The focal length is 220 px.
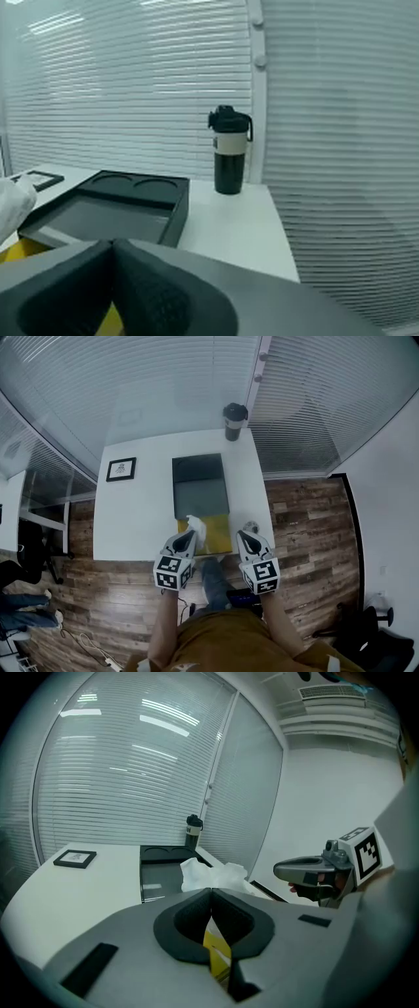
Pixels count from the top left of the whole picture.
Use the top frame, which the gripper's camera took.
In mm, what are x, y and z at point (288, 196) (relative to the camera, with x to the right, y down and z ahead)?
(222, 81, 651)

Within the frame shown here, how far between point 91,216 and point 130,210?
6.2 cm

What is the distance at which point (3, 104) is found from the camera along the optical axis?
2.018 ft

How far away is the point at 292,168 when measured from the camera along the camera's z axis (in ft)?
2.05

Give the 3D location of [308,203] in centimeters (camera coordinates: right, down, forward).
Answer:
(28.2, 10.3, 65.2)

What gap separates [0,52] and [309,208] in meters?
1.30

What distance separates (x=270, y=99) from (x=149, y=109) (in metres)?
0.33

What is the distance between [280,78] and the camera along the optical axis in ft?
1.83

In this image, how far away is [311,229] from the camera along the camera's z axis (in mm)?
676

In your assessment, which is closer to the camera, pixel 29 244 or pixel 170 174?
pixel 29 244

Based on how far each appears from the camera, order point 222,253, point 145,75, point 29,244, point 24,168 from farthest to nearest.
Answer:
point 24,168, point 145,75, point 222,253, point 29,244

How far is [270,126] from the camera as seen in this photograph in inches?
23.49

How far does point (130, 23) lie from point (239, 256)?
63.1cm

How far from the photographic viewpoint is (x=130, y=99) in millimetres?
587

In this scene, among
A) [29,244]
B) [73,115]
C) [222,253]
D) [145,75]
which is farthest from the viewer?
[73,115]

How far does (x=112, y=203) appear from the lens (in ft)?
1.11

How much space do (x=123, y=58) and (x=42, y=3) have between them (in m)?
0.43

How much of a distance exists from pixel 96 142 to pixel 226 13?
554 millimetres

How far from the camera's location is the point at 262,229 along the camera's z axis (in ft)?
1.39

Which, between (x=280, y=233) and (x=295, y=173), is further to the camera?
(x=295, y=173)

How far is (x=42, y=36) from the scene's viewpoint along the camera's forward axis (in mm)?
520

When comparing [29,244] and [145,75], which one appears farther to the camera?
[145,75]

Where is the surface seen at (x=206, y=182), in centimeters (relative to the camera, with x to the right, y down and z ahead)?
(-0.7, 3.9, 62.4)
